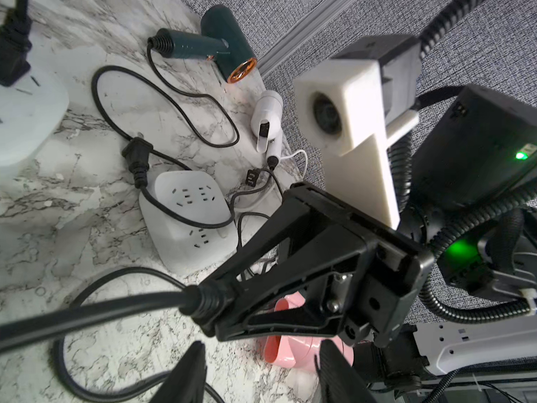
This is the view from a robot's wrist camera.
### Please estimate how far the white socket block located at [191, 247] lies ahead of the gripper tips along its pointing axis. Answer in a sentence.
The axial distance from the jaws to the white socket block located at [191, 247] is 12.2 centimetres.

### To get the tool pointing straight at the black plug located at [1, 62], which way do I go and by how much? Answer in a sentence.
Centering the claw on the black plug located at [1, 62] means moving it 15.0 centimetres to the left and 10.0 centimetres up.

### The white socket block located at [191, 247] is on the left or the right of the end effector? Answer in a sentence.
Relative to my fingers, the white socket block located at [191, 247] is on my left.

### how much further forward from the gripper tips to the black plug located at [1, 62]
Answer in a sentence.
To be level with the black plug located at [1, 62], the gripper must still advance 10.0 centimetres.

